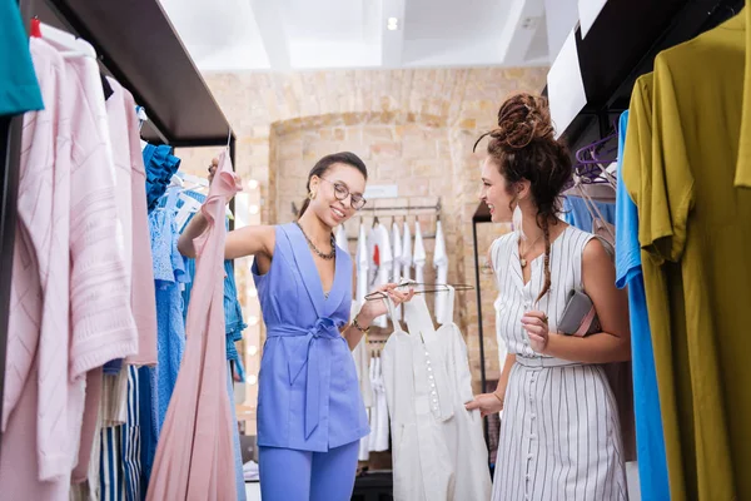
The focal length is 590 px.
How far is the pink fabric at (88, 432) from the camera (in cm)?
112.8
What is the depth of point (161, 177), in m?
1.637
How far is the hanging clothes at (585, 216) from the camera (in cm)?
220.1
